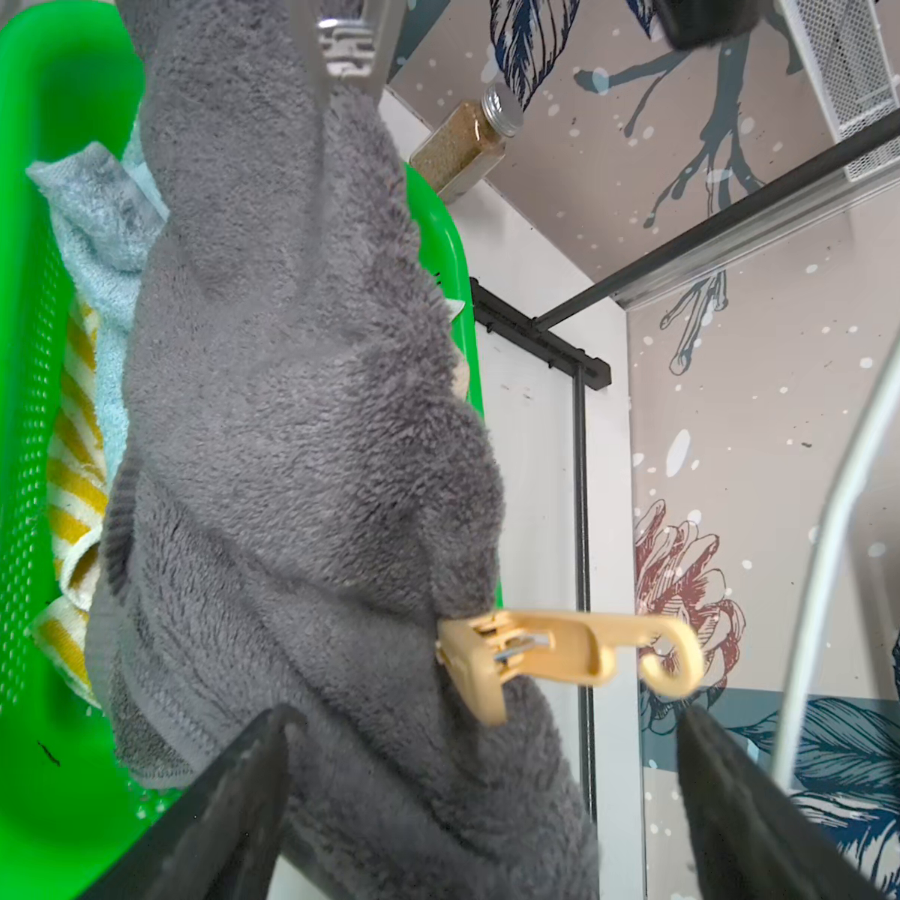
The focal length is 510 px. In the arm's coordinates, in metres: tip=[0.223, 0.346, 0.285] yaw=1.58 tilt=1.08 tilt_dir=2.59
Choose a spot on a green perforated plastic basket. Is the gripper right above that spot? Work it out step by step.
Green perforated plastic basket: pixel (25, 811)
Where the gripper would land: (136, 682)
Error right in the picture: about -0.043 m
Error up in the picture: about -0.037 m
Picture right, in the arm's axes = (cos(yaw), sin(yaw)) = (cos(1.58), sin(1.58)) = (-0.009, 1.000)
Picture up, in the arm's axes = (-sin(yaw), cos(yaw)) = (-1.000, -0.009)
Move = error right * picture right + error up * picture up = -0.043 * (-0.009, 1.000) + (-0.037) * (-1.000, -0.009) = (0.037, -0.043) m
Goal = tip + move = (0.223, 0.346) + (0.037, -0.043) = (0.260, 0.303) m
Length of the move = sqrt(0.037^2 + (-0.043)^2) = 0.057 m
Lined up (within 0.02 m)? 0.057 >= 0.02, so no
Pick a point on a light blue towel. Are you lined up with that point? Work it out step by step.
Light blue towel: pixel (106, 204)
Where the gripper would land: (136, 682)
Error right in the picture: about -0.076 m
Error up in the picture: about 0.175 m
Picture right, in the arm's axes = (cos(yaw), sin(yaw)) = (cos(1.58), sin(1.58)) = (-0.009, 1.000)
Picture up, in the arm's axes = (-sin(yaw), cos(yaw)) = (-1.000, -0.009)
Move = error right * picture right + error up * picture up = -0.076 * (-0.009, 1.000) + 0.175 * (-1.000, -0.009) = (-0.174, -0.078) m
Goal = tip + move = (0.223, 0.346) + (-0.174, -0.078) = (0.049, 0.268) m
Length of the move = sqrt((-0.174)^2 + (-0.078)^2) = 0.191 m
Lined up (within 0.02 m)? 0.191 >= 0.02, so no
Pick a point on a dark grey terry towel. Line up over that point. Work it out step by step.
Dark grey terry towel: pixel (305, 508)
Where the gripper would land: (136, 682)
Error right in the picture: about -0.022 m, after correcting for the viewing angle (in raw pixels, the point is right of the landing spot)
Error up in the picture: about 0.044 m
Picture right, in the arm's axes = (cos(yaw), sin(yaw)) = (cos(1.58), sin(1.58)) = (-0.009, 1.000)
Picture up, in the arm's axes = (-sin(yaw), cos(yaw)) = (-1.000, -0.009)
Move = error right * picture right + error up * picture up = -0.022 * (-0.009, 1.000) + 0.044 * (-1.000, -0.009) = (-0.044, -0.022) m
Goal = tip + move = (0.223, 0.346) + (-0.044, -0.022) = (0.179, 0.324) m
Length of the move = sqrt((-0.044)^2 + (-0.022)^2) = 0.049 m
Lined up to begin with (within 0.02 m)? 0.049 >= 0.02, so no
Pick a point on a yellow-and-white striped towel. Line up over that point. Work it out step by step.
Yellow-and-white striped towel: pixel (76, 445)
Where the gripper would land: (136, 682)
Error right in the picture: about -0.057 m
Error up in the picture: about 0.106 m
Picture right, in the arm's axes = (cos(yaw), sin(yaw)) = (cos(1.58), sin(1.58)) = (-0.009, 1.000)
Picture up, in the arm's axes = (-sin(yaw), cos(yaw)) = (-1.000, -0.009)
Move = error right * picture right + error up * picture up = -0.057 * (-0.009, 1.000) + 0.106 * (-1.000, -0.009) = (-0.105, -0.058) m
Goal = tip + move = (0.223, 0.346) + (-0.105, -0.058) = (0.118, 0.288) m
Length of the move = sqrt((-0.105)^2 + (-0.058)^2) = 0.120 m
Lined up to begin with (within 0.02 m)? 0.120 >= 0.02, so no
